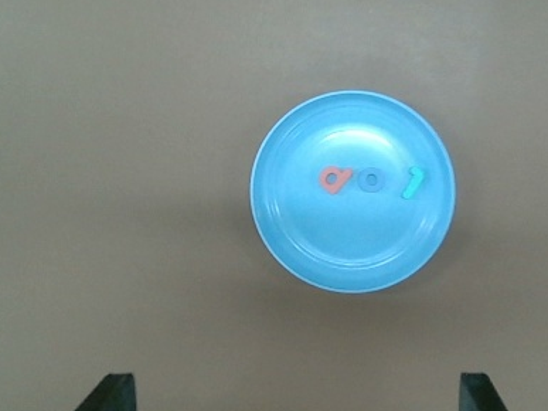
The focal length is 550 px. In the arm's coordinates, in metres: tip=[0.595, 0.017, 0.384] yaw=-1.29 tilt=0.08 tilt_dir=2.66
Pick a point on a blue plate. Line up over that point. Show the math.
Blue plate: pixel (353, 179)
Spot straight below the gripper: (344, 184)
Offset right in the picture ≈ 0.009 m
Offset up in the picture ≈ 0.006 m
Picture right, in the arm's axes = (cos(yaw), sin(yaw)) = (cos(-1.29), sin(-1.29)) = (0.277, -0.961)
Picture up, in the arm's axes = (-sin(yaw), cos(yaw)) = (0.961, 0.277)
Move = offset right × picture right + offset up × picture up = 0.009 × (0.277, -0.961) + 0.006 × (0.961, 0.277) = (0.008, -0.007) m
Goal = tip + move = (0.595, 0.017) + (0.008, -0.007) = (0.603, 0.010) m
Length of the move = √(0.008² + (-0.007)²) = 0.011 m
Lined up to begin with (within 0.02 m)? 0.011 < 0.02, so yes
